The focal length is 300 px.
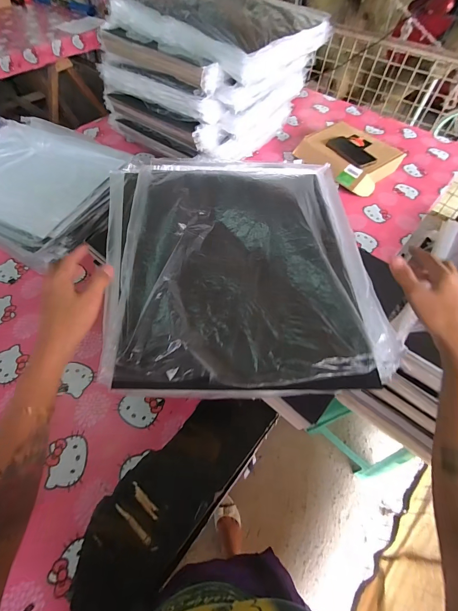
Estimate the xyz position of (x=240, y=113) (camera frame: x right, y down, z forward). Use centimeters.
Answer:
(3.0, -56.1, 88.1)

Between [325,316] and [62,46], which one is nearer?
[325,316]

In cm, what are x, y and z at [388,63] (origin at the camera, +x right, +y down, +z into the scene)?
(68.2, -104.1, 132.8)

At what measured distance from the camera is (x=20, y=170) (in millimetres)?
925

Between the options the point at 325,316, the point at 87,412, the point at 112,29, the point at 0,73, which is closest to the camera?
the point at 325,316

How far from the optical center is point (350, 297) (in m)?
0.515

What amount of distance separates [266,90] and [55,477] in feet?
3.579

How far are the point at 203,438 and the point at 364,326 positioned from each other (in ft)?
1.159

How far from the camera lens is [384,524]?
131.3 centimetres

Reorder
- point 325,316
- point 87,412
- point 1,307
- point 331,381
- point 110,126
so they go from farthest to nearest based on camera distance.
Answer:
point 110,126
point 1,307
point 87,412
point 325,316
point 331,381

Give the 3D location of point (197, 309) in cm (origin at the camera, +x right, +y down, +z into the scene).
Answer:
(-5.2, 0.7, 49.3)

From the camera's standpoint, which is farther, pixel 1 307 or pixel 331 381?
pixel 1 307

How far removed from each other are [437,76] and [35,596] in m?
1.946

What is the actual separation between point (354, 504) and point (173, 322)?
136.6 cm

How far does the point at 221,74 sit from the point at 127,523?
1.023 m

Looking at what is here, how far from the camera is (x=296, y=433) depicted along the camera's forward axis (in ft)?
4.762

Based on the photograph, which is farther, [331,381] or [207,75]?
[207,75]

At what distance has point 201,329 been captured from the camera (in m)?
0.474

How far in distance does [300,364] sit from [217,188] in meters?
0.402

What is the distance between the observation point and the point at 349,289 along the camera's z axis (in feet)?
1.705

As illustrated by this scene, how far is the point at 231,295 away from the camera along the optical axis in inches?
20.28

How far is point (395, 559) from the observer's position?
1.095m

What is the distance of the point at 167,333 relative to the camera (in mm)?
455
